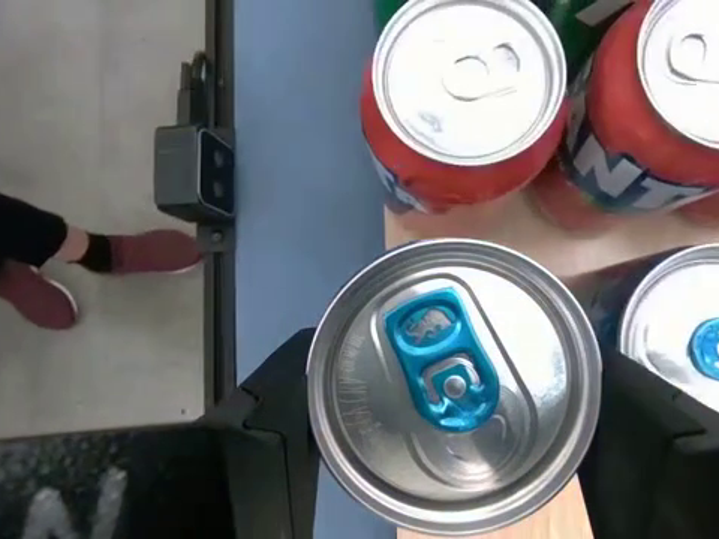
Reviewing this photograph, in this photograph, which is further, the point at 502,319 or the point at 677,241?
the point at 677,241

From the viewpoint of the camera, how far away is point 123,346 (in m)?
1.119

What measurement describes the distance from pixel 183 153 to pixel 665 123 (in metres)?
0.226

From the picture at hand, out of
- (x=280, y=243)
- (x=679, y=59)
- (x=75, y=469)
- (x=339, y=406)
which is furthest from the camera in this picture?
(x=280, y=243)

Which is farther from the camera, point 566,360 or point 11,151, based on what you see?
point 11,151

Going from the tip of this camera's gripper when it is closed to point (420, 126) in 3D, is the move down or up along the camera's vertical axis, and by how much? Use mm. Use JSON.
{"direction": "up", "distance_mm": 59}

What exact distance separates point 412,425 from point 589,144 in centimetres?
12.1

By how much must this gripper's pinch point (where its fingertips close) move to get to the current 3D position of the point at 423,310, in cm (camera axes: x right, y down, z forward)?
(-1.0, -1.2, -2.6)

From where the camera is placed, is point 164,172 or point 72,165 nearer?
point 164,172

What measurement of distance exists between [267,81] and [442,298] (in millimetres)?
277

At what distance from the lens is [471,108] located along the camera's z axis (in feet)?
0.439

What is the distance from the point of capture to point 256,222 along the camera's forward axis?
1.011ft

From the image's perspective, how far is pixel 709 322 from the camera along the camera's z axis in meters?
0.108

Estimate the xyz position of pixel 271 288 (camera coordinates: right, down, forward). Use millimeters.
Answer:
(-52, 11, 302)

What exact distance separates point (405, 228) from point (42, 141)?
122.1 cm

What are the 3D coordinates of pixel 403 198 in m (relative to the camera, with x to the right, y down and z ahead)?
(0.016, -0.025, 0.168)

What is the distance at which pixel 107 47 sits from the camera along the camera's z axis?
3.846 ft

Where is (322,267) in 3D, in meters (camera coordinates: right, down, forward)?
(-0.021, -0.001, 0.299)

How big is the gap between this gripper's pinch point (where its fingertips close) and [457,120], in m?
0.066

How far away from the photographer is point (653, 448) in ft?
0.210

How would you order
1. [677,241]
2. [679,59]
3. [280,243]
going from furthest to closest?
[280,243]
[677,241]
[679,59]

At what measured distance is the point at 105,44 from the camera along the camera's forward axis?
3.850ft

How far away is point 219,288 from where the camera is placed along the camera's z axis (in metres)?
0.310

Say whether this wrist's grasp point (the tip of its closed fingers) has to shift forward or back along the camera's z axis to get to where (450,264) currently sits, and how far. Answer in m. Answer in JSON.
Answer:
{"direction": "back", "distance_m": 0.026}

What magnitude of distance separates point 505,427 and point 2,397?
1.356 m

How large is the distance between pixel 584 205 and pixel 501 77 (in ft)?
0.271

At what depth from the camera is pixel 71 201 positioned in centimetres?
115.2
